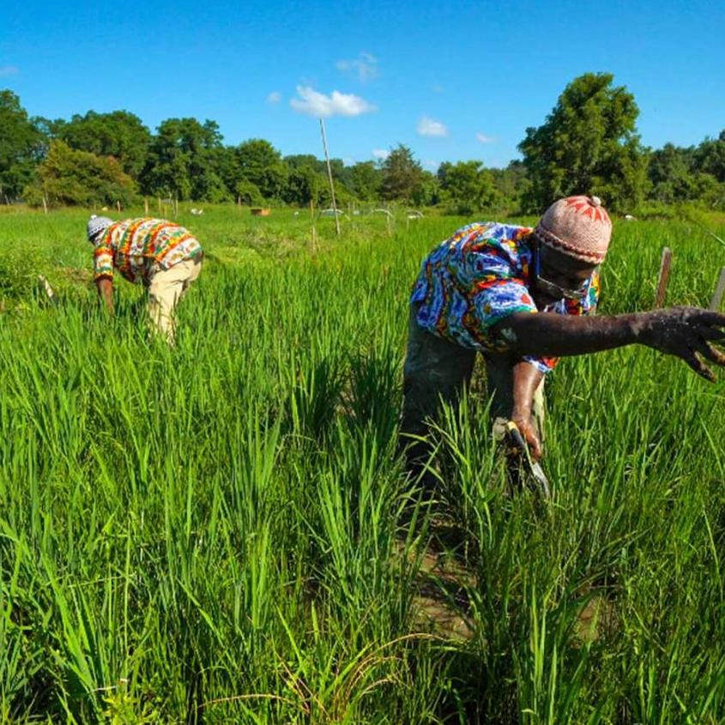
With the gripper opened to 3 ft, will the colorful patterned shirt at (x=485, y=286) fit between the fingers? yes
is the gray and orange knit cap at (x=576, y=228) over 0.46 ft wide yes
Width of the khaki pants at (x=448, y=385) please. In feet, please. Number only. 1.5
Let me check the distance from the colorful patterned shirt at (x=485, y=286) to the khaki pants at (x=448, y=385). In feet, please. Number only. 2.0
